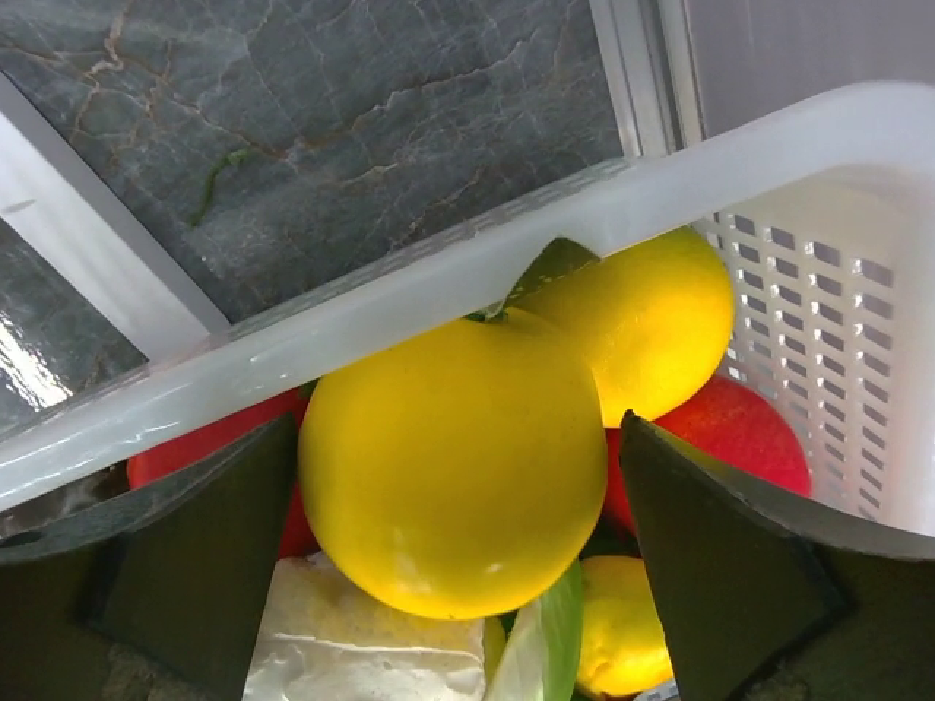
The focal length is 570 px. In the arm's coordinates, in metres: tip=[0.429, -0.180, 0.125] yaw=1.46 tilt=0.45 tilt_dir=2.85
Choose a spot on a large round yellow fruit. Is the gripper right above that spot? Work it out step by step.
Large round yellow fruit: pixel (453, 451)
Spot straight below the gripper: (457, 431)
Error right in the image ≈ -0.002 m
Error up in the image ≈ 0.012 m (measured in the arm's xy plane; from this camera angle, the point appears below the landing spot)
Image right, in the arm's axes = (cos(yaw), sin(yaw)) = (cos(1.46), sin(1.46)) = (0.111, 0.994)
Image up, in the arm's axes = (-sin(yaw), cos(yaw)) = (-0.994, 0.111)
Move = error right · image right + error up · image up = -0.002 · (0.111, 0.994) + 0.012 · (-0.994, 0.111) = (-0.012, -0.001) m
Goal = tip + move = (0.429, -0.180) + (-0.012, -0.001) = (0.417, -0.181) m
Distance to move = √((-0.012)² + (-0.001)²) = 0.012 m
Lined up (within 0.02 m)? 0.012 < 0.02, so yes
